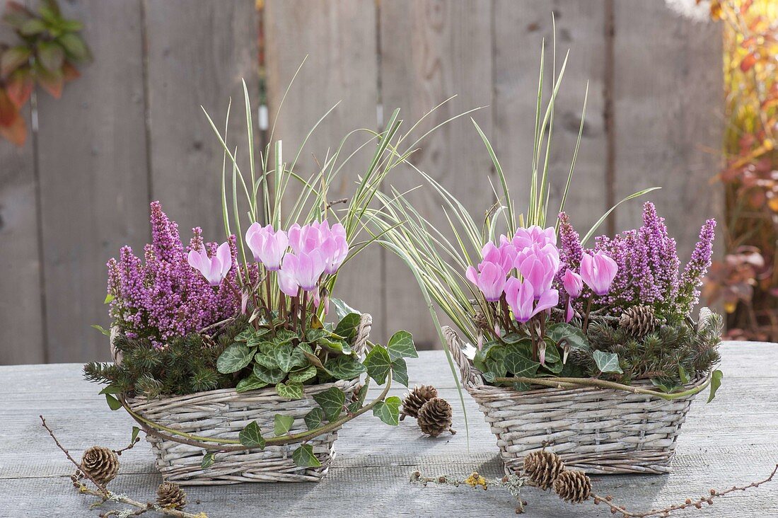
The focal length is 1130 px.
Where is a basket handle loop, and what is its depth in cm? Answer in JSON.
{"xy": [461, 358], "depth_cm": 112.8}
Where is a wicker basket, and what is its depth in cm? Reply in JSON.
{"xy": [578, 423], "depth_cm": 107.0}
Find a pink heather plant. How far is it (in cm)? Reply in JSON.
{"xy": [643, 265], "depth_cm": 107.9}
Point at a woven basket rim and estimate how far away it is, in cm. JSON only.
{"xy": [578, 389], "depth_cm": 105.0}
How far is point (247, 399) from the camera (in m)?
1.05
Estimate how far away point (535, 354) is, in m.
1.05
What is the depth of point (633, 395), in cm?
106.3
